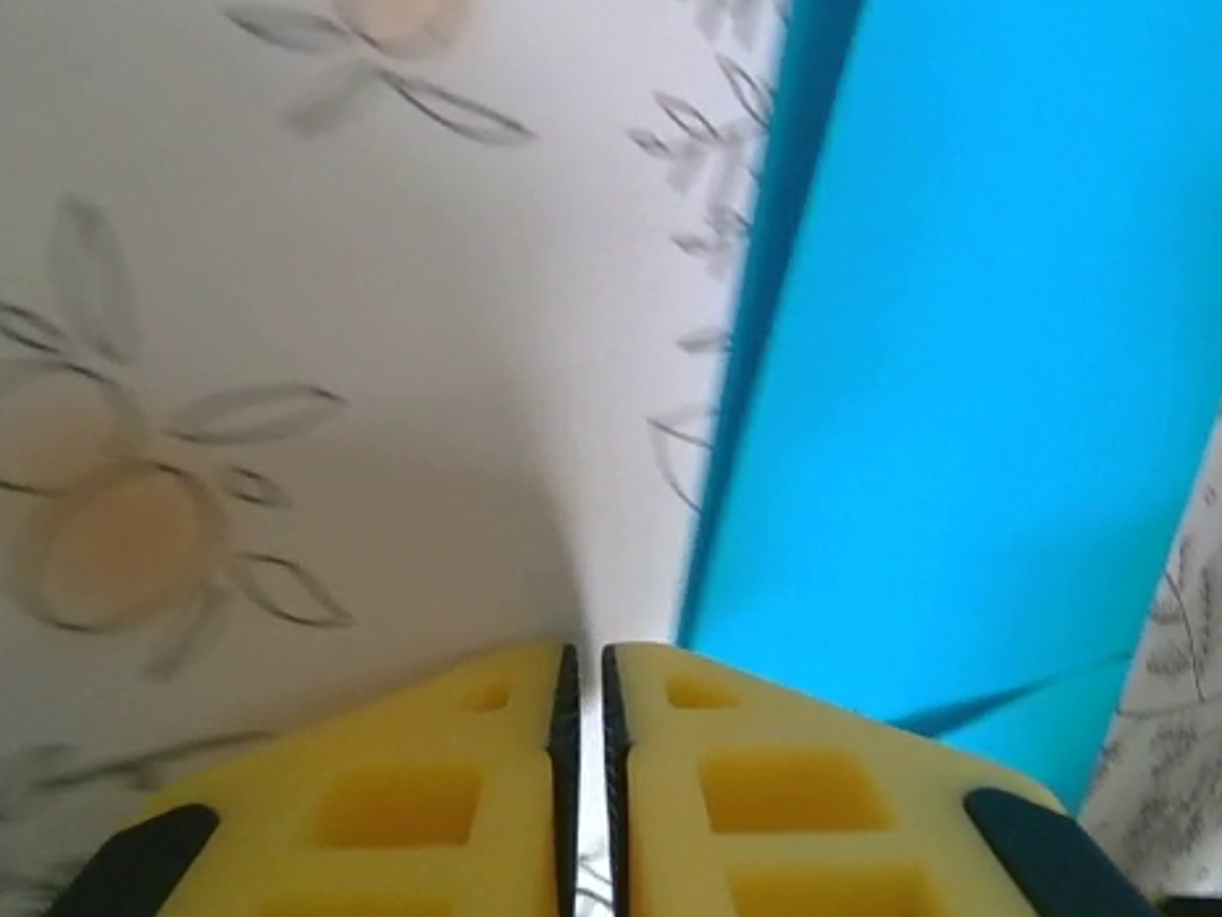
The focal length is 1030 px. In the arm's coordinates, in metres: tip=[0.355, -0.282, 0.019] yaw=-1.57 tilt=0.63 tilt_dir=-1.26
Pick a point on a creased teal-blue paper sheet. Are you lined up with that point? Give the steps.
Creased teal-blue paper sheet: pixel (1015, 264)
Going straight down, the gripper lands at: (576, 673)
Gap right in the picture ≈ 0.060 m
Gap up in the picture ≈ 0.031 m
Picture right, in the arm's axes = (cos(yaw), sin(yaw)) = (cos(-1.57), sin(-1.57)) = (0.001, -1.000)
Picture up, in the arm's axes = (-sin(yaw), cos(yaw)) = (1.000, 0.001)
Move = gap right × picture right + gap up × picture up = 0.060 × (0.001, -1.000) + 0.031 × (1.000, 0.001) = (0.031, -0.060) m
Goal = tip + move = (0.355, -0.282) + (0.031, -0.060) = (0.386, -0.342) m
Length of the move = √(0.031² + (-0.060)²) = 0.068 m
Lined up (within 0.02 m)? 0.068 ≥ 0.02, so no
